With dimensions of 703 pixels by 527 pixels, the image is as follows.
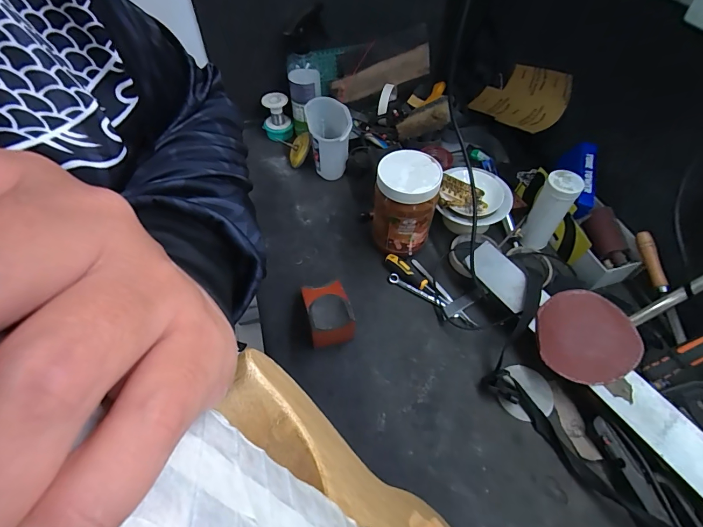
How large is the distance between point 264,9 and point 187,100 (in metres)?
0.573

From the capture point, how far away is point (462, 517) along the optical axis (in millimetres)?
413

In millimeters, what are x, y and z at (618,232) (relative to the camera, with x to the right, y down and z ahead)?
(412, -49, 567)

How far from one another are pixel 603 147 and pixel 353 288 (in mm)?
457

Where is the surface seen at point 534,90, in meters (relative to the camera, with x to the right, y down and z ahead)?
(0.347, -0.329, 0.694)

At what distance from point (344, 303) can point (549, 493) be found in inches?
12.99

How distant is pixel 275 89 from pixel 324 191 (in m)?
0.246

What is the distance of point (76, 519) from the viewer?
0.063 meters

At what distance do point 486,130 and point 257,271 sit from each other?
0.699 m

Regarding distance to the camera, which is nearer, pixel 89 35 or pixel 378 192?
pixel 89 35

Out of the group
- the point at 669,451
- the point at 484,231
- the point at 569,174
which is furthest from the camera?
the point at 484,231

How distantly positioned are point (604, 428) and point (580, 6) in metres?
0.626

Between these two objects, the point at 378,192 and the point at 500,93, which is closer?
the point at 378,192

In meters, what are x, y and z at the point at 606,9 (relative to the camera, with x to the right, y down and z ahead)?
(0.391, -0.389, 0.561)

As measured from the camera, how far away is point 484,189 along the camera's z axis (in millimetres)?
636

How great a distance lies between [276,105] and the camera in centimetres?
75.8

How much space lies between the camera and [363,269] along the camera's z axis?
0.612 meters

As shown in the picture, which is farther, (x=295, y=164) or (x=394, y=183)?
(x=295, y=164)

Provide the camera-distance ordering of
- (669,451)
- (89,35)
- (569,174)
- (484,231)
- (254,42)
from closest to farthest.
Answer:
(89,35) → (669,451) → (569,174) → (484,231) → (254,42)

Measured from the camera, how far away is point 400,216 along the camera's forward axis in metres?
0.535

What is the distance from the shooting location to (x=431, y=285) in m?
0.582

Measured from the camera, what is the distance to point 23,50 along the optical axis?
126 mm

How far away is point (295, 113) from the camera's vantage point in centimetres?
76.6
